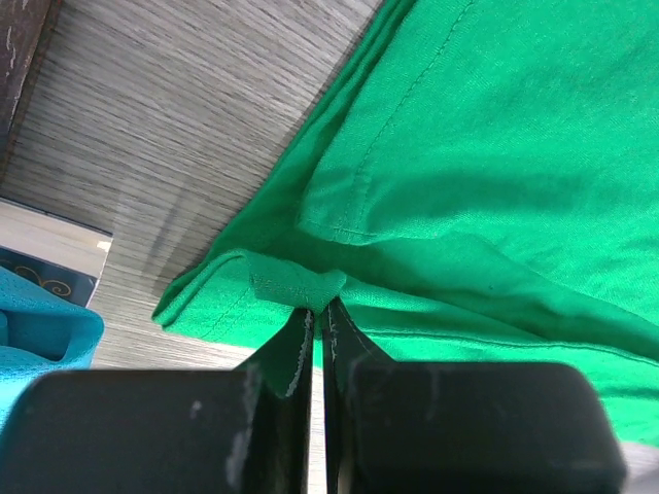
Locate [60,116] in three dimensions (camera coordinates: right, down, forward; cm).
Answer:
(-8.1, -4.0, 11.9)

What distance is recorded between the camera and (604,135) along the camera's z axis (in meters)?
0.160

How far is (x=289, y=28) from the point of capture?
0.116 metres

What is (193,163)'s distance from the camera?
13.8 cm

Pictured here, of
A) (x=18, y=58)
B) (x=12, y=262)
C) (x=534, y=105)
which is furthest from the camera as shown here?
(x=534, y=105)

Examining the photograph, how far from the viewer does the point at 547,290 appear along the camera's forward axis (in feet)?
0.702

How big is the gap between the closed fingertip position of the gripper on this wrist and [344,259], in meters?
0.030

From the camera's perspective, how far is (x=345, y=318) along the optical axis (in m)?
0.117

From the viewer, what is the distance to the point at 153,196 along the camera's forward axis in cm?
14.3

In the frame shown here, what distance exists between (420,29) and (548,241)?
0.117 m

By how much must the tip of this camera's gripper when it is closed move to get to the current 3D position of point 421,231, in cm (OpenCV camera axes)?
(4.1, -2.6, 1.6)

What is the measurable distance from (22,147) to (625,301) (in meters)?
0.291

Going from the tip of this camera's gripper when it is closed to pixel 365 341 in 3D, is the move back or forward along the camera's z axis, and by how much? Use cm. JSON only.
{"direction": "back", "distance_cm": 5.2}

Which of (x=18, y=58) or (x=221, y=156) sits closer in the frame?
(x=18, y=58)

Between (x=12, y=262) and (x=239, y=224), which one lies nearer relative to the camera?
(x=12, y=262)

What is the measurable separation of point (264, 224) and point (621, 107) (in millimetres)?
144

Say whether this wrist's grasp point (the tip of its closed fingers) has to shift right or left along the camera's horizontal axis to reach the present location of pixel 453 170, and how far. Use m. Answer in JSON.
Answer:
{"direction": "right", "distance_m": 0.052}

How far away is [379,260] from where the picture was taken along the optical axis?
0.179m

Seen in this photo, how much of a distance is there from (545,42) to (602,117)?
0.146ft

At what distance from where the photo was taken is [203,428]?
3.1 centimetres

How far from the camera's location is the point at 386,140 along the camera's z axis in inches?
5.69

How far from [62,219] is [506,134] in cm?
16.3

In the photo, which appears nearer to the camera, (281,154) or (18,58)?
(18,58)

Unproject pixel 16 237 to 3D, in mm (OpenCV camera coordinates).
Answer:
(-96, -4, 123)

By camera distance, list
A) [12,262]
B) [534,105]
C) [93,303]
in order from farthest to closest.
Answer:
[93,303] → [534,105] → [12,262]

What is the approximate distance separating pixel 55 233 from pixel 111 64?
59mm

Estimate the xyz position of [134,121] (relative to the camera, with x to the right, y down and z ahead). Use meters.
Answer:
(-0.061, -0.040, 0.125)
